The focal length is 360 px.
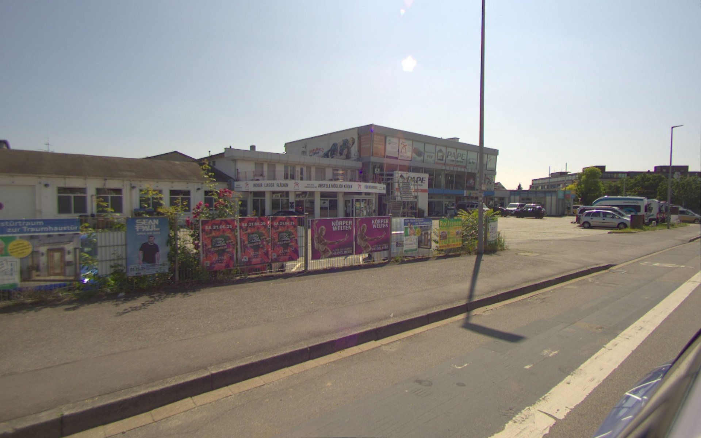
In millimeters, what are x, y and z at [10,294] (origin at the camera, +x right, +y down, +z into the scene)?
(-4181, 955, 4520)

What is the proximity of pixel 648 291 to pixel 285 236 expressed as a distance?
7256mm

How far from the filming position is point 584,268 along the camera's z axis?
9419 millimetres

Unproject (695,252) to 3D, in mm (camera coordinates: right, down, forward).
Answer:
(14486, 1477, 15004)

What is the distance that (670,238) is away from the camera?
21.7 metres

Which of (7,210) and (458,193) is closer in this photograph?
(7,210)

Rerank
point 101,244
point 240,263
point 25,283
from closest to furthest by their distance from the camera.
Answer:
point 25,283 < point 101,244 < point 240,263

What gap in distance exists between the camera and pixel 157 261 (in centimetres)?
568

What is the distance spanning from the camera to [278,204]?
3235 cm

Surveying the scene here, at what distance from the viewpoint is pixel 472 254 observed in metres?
10.8

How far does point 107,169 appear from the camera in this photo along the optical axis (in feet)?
98.7

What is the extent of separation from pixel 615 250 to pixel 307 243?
13.7 m

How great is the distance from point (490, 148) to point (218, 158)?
43355 millimetres

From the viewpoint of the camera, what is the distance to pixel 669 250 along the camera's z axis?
15.4 meters

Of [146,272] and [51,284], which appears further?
[146,272]

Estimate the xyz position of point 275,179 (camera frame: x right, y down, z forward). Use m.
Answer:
(-6.05, -2.94, 30.97)

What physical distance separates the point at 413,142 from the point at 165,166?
29.4m

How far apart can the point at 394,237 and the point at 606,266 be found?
6.11 m

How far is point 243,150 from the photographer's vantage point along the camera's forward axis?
3387 centimetres

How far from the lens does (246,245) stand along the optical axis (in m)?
6.58

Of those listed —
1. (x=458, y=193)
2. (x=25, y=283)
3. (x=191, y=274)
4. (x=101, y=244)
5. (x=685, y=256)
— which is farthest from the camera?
(x=458, y=193)

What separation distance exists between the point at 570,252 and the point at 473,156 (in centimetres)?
4644

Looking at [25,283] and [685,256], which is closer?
[25,283]
